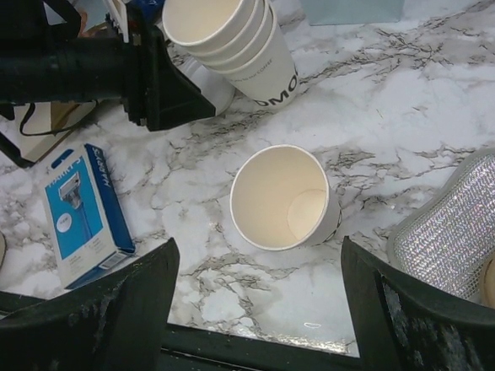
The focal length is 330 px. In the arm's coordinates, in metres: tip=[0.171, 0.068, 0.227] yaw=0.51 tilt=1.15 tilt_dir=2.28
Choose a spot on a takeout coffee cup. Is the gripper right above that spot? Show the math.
Takeout coffee cup: at (285, 208)
Where the gripper would land: (352, 267)
Gap right in the image ≈ -0.068 m
Gap up in the image ≈ 0.068 m
Image right, in the arm's axes = (cos(yaw), sin(yaw)) = (cos(0.51), sin(0.51)) = (0.873, 0.488)
Image up, in the arm's axes = (-sin(yaw), cos(yaw)) = (-0.488, 0.873)
Move = gap right × image right + gap up × image up = -0.068 × (0.873, 0.488) + 0.068 × (-0.488, 0.873) = (-0.093, 0.026) m
Goal = tip + move = (0.171, 0.068) + (-0.093, 0.026) = (0.078, 0.094) m
Distance to move = √((-0.093)² + 0.026²) = 0.097 m
Lined up (within 0.02 m)? 0.097 ≥ 0.02, so no
